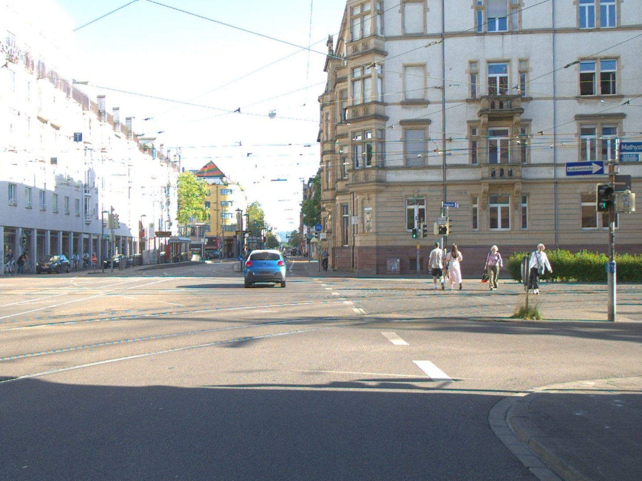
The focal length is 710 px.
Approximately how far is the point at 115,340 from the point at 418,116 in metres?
35.1

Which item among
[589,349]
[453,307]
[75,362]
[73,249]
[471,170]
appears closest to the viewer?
[75,362]

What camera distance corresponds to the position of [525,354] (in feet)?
36.3

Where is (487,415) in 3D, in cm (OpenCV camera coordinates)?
(159, 159, 686)

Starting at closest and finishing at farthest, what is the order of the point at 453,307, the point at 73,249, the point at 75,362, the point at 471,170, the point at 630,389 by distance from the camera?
1. the point at 630,389
2. the point at 75,362
3. the point at 453,307
4. the point at 471,170
5. the point at 73,249

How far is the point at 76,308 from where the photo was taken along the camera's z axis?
19476mm

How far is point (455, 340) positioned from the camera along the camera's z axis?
486 inches

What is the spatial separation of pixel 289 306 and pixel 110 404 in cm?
1271

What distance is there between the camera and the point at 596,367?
32.6 feet

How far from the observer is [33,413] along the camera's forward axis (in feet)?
21.6

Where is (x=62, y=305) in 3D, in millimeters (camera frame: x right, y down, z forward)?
(-7653, 1847, 20670)

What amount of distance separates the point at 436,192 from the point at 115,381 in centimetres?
3781

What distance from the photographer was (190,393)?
7.66 metres

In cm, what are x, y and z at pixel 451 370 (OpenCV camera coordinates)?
(171, 163, 941)

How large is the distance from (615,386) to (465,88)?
123 ft

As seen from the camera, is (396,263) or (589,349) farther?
(396,263)

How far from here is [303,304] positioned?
2037cm

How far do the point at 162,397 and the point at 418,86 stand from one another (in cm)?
3971

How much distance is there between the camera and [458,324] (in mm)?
14498

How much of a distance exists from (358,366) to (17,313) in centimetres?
1176

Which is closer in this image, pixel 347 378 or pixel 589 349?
pixel 347 378

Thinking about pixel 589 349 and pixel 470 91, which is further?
pixel 470 91

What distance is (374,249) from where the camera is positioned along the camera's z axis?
44.7 meters
